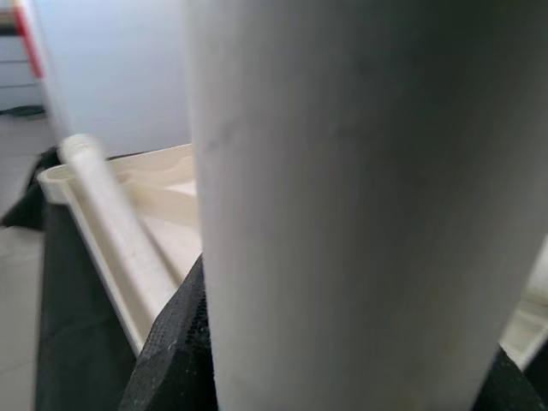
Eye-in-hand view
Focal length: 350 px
[INFO] point column 340, row 163 distance from lens (centimetres): 4.5
[INFO] the leg at column 342, row 206 depth estimate (centimetres): 4.7
[INFO] estimated depth of point column 350, row 266 (centimetres): 5.0
